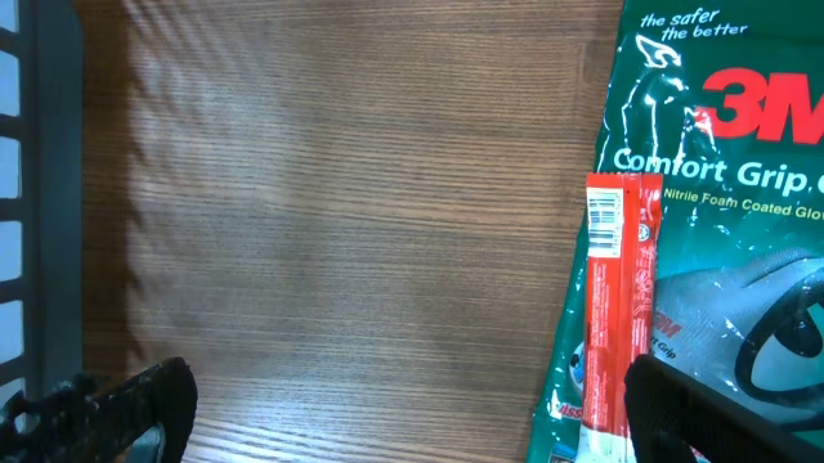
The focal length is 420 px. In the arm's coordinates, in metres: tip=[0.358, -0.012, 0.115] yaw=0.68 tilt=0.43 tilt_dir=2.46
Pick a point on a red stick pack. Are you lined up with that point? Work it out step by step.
Red stick pack: at (622, 193)
Spot straight below the gripper: (433, 289)
Offset right in the picture ~ 0.087 m
Offset up in the picture ~ 0.049 m
Picture right, in the arm's axes = (cos(yaw), sin(yaw)) = (cos(0.68), sin(0.68)) = (0.778, 0.629)
Picture up, in the arm's axes = (-sin(yaw), cos(yaw)) = (-0.629, 0.778)
Move = offset right * picture right + offset up * picture up = 0.087 * (0.778, 0.629) + 0.049 * (-0.629, 0.778) = (0.037, 0.093) m
New position = tip + move = (0.358, -0.012) + (0.037, 0.093) = (0.395, 0.081) m
Length of the move = sqrt(0.037**2 + 0.093**2) = 0.100 m
Lined up (within 0.02 m)? 0.100 >= 0.02, so no
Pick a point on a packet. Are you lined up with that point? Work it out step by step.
Packet: at (713, 111)
Spot straight below the gripper: (433, 289)
Offset right in the picture ~ 0.123 m
Offset up in the picture ~ 0.085 m
Picture right, in the arm's axes = (cos(yaw), sin(yaw)) = (cos(0.68), sin(0.68)) = (0.778, 0.629)
Picture up, in the arm's axes = (-sin(yaw), cos(yaw)) = (-0.629, 0.778)
Move = offset right * picture right + offset up * picture up = 0.123 * (0.778, 0.629) + 0.085 * (-0.629, 0.778) = (0.042, 0.143) m
New position = tip + move = (0.358, -0.012) + (0.042, 0.143) = (0.400, 0.131) m
Length of the move = sqrt(0.042**2 + 0.143**2) = 0.149 m
Lined up (within 0.02 m)? 0.149 >= 0.02, so no
